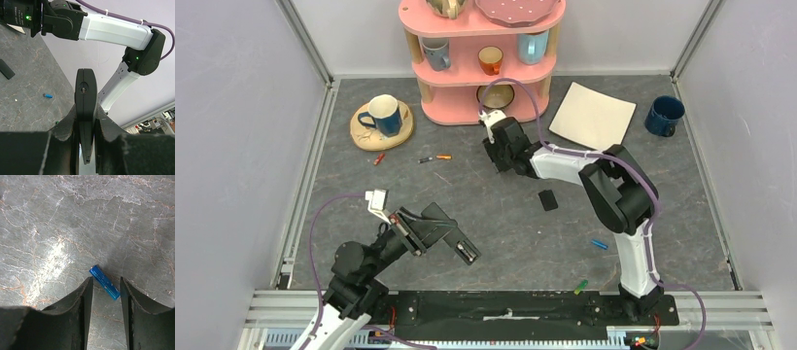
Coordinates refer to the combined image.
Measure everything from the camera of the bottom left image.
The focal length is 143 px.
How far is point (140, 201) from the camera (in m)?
0.152
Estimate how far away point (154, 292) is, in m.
0.161
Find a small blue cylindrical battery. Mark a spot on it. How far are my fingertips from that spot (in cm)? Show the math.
Where the fingertips would meet: pixel (105, 280), depth ~ 14.9 cm
Small blue cylindrical battery: pixel (104, 282), depth ~ 14.9 cm
Forward = object depth - fingertip depth = 14.9 - 14.9 = 0.0 cm
Right of the fingertips ~ -0.1 cm
Down from the fingertips ~ 0.3 cm
Total distance = sqrt(forward**2 + right**2 + down**2) = sqrt(0.0**2 + (-0.1)**2 + 0.3**2) = 0.3 cm
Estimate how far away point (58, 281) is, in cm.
15.5
